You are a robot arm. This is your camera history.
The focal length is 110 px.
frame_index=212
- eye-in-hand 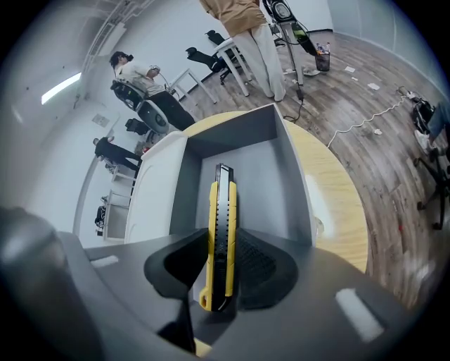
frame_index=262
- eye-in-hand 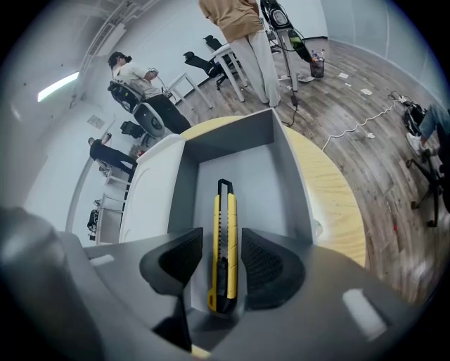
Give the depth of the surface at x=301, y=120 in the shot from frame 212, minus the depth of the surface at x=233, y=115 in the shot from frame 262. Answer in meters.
-0.507 metres
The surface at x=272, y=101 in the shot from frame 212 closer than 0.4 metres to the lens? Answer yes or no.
No
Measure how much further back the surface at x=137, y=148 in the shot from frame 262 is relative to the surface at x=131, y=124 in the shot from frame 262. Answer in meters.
About 0.470 metres
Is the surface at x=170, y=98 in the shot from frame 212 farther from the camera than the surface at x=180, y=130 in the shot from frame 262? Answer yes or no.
No
